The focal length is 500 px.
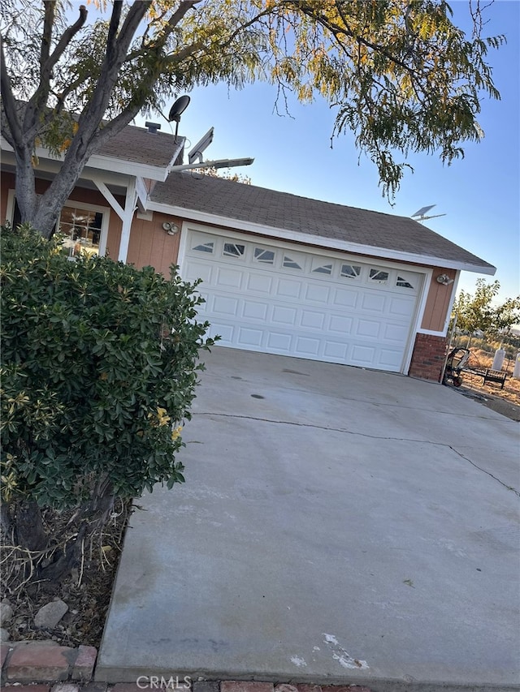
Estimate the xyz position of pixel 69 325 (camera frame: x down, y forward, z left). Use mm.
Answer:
(-84, 2096, 792)

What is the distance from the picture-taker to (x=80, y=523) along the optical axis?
255 cm

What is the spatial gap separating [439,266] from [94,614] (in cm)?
1002

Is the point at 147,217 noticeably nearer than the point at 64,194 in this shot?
No

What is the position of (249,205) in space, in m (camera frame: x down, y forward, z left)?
(-3.16, 11.34, 0.23)

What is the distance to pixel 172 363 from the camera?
7.80ft

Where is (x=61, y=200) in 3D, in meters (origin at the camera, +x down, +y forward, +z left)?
(-1.70, 5.91, 2.33)

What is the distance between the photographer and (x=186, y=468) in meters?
4.03

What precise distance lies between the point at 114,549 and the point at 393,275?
9.34m

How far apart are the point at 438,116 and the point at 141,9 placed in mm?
3567

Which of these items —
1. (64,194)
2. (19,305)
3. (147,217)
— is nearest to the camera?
(19,305)

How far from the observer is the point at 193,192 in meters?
11.1

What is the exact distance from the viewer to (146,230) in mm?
10195

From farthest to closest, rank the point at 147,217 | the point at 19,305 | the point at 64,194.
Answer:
the point at 147,217, the point at 64,194, the point at 19,305

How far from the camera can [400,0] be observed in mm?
5617

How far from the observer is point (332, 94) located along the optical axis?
6.70 meters

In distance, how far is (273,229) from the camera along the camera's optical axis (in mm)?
10039

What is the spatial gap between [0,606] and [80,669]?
0.54 meters

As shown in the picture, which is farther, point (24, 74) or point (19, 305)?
point (24, 74)

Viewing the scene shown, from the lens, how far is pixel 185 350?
2.38 meters

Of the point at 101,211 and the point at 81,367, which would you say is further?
the point at 101,211

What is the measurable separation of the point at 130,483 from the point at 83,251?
3.90 feet

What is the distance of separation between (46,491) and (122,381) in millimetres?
605
